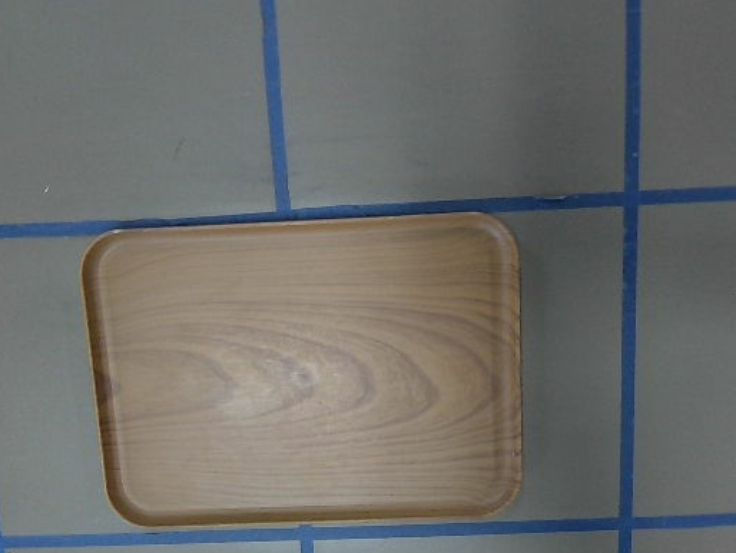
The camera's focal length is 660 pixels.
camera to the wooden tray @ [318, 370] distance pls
19.1 in.

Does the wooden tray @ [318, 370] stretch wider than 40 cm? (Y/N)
N.

